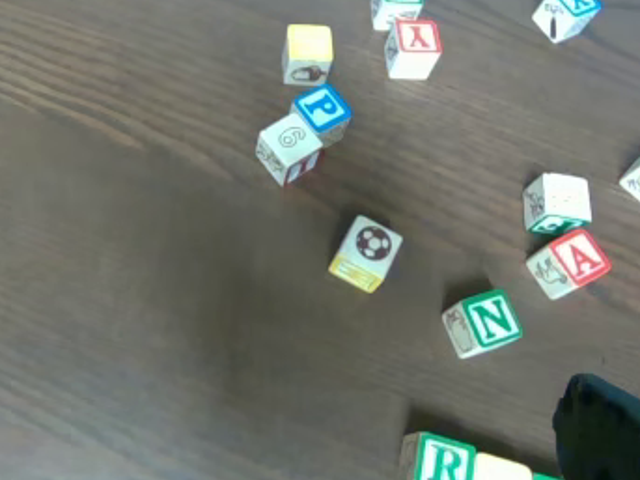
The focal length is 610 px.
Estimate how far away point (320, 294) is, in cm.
37.2
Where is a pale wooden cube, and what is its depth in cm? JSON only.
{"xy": [368, 251], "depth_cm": 35.4}
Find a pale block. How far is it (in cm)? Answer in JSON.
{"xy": [310, 38], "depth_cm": 41.9}
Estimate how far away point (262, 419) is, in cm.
33.8
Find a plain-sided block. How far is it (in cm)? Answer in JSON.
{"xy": [555, 195], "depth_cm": 38.2}
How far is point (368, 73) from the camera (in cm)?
44.8
